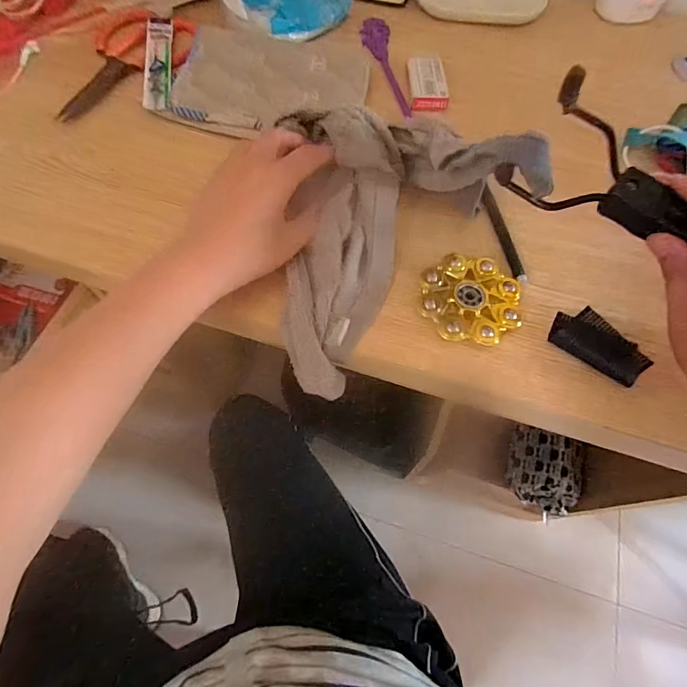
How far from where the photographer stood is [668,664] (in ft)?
2.499

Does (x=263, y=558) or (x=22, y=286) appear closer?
(x=263, y=558)

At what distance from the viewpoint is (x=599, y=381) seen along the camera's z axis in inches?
11.08

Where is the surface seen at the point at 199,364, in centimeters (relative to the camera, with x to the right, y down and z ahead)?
(-41.1, 5.9, 121.1)

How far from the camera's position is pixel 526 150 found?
233mm

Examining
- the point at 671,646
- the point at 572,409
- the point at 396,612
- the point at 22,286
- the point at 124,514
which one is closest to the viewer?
the point at 572,409

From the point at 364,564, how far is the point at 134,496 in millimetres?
871

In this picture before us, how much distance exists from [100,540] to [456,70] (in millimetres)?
965

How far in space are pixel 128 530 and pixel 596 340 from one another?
1.213 metres

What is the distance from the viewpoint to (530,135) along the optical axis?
22.8 centimetres

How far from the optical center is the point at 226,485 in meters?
0.541

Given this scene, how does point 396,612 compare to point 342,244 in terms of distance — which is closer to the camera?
point 342,244

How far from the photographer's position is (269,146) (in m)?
0.287

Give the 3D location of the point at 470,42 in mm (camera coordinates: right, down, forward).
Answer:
(163, -385, 505)

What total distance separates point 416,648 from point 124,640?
58.0 cm

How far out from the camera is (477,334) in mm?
293

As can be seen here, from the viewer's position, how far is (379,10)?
0.500 metres

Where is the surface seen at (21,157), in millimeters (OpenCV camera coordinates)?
(-285, -166, 376)

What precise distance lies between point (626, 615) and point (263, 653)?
835mm

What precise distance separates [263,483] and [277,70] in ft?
1.567

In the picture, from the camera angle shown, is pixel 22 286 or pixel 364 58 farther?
pixel 22 286

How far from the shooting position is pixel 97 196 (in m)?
0.375

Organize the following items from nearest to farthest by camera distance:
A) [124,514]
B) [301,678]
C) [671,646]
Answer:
[301,678], [671,646], [124,514]
